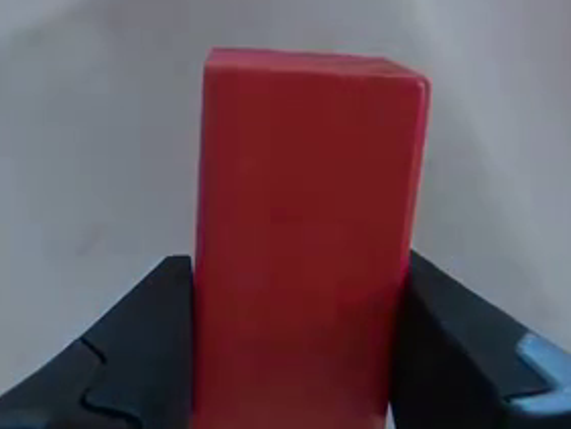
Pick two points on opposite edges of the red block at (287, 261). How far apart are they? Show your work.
Physical size ≈ 2.8 cm
Edges: (195, 255), (406, 269)
Size in the image = √((406 - 195)² + (269 - 255)²) = 211 px
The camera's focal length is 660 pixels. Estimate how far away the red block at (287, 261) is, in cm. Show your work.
Depth = focal length × physical size / size in the image = 660 × 2.8 / 211 = 8.8 cm
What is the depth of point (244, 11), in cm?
14.8
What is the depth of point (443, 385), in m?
0.07
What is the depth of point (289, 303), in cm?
8.7
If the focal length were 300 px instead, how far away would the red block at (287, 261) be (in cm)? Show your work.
Depth = focal length × physical size / size in the image = 300 × 2.8 / 211 = 4.0 cm
